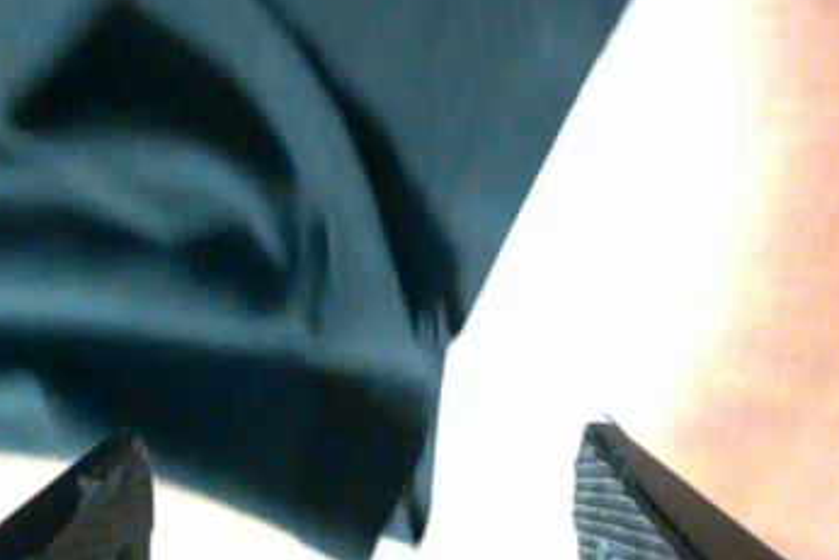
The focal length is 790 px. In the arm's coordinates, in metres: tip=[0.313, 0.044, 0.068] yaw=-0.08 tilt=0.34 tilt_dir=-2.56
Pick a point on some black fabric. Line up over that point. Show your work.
Black fabric: pixel (98, 49)
Spot straight below the gripper: (467, 141)
Error right in the image ≈ -0.082 m
Error up in the image ≈ 0.009 m
Image right, in the arm's axes = (cos(yaw), sin(yaw)) = (cos(-0.08), sin(-0.08)) = (0.997, -0.080)
Image up, in the arm's axes = (-sin(yaw), cos(yaw)) = (0.080, 0.997)
Move = error right · image right + error up · image up = -0.082 · (0.997, -0.080) + 0.009 · (0.080, 0.997) = (-0.081, 0.016) m
New position = tip + move = (0.313, 0.044) + (-0.081, 0.016) = (0.232, 0.060) m
Distance to move = √((-0.081)² + 0.016²) = 0.083 m
Lined up to begin with (within 0.02 m)? 0.083 ≥ 0.02, so no
